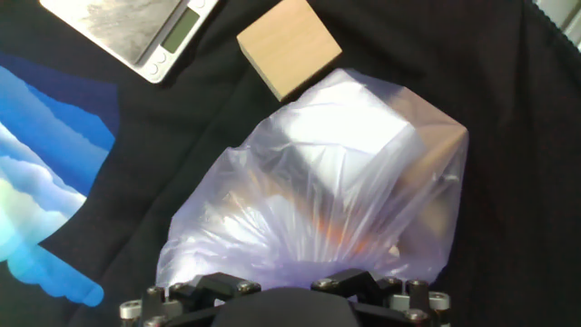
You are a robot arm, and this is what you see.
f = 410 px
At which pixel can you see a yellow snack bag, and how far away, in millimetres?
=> Not in frame
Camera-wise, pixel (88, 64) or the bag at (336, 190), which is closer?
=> The bag at (336, 190)
